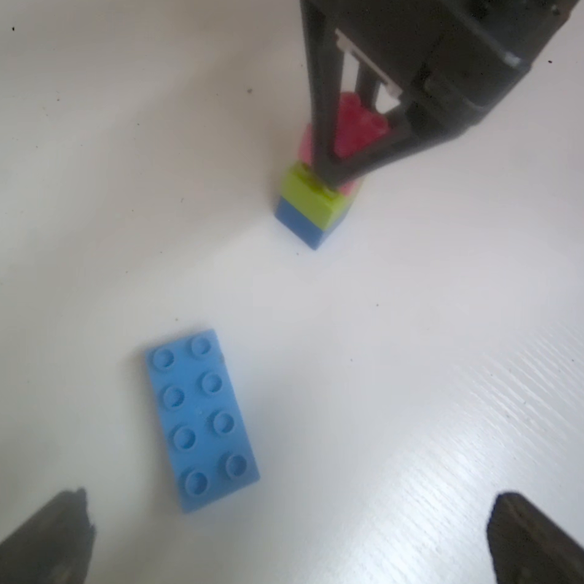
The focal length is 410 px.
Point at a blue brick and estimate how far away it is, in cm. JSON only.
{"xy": [204, 433], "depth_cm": 16.8}
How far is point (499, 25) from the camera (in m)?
0.099
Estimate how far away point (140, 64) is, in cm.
27.1
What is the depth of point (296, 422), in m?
0.195
